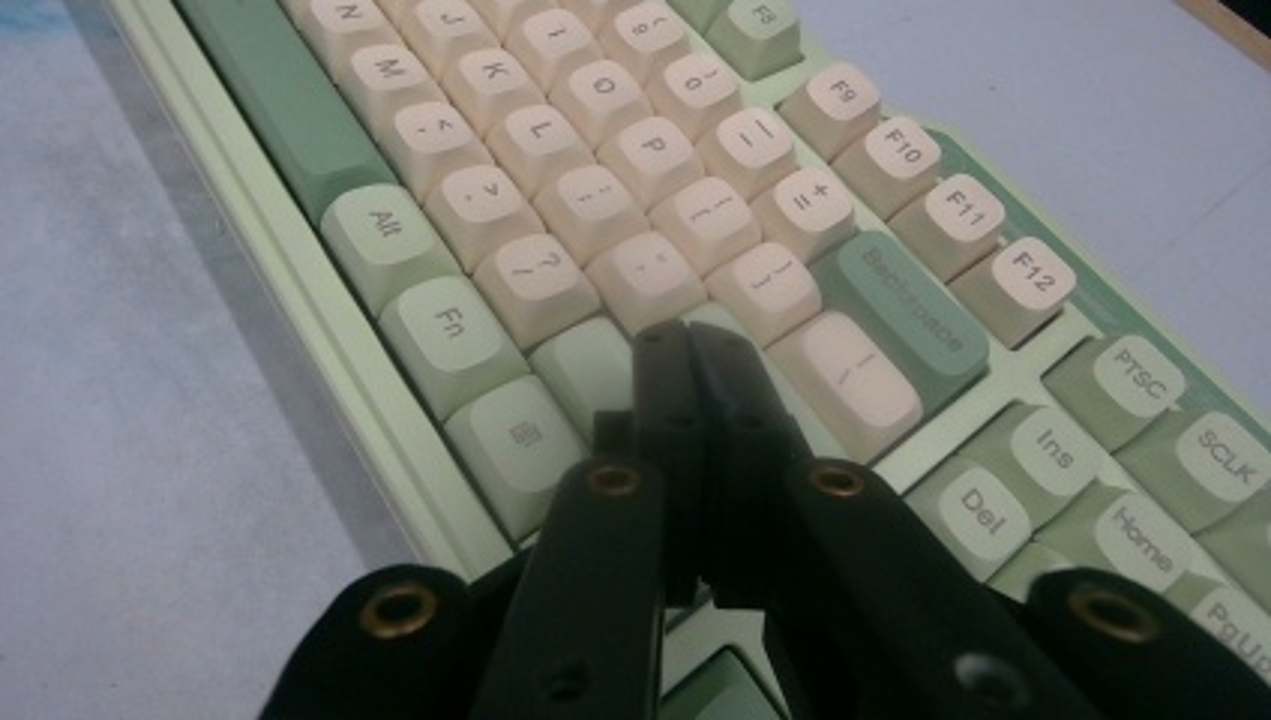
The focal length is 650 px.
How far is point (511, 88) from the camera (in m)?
0.136
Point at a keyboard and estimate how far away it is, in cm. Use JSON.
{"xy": [517, 175], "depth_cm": 13.0}
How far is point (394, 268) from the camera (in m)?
0.112
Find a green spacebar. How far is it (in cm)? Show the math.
Position in the image: (325, 154)
Endpoints: (247, 115), (321, 69)
Size in the image = sqrt((321 - 247)^2 + (115 - 69)^2) = 87 px
Real size: about 1.7 cm
Depth = focal length * real size / size in the image = 650 * 1.7 / 87 = 12.7 cm
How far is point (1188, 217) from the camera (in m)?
0.219
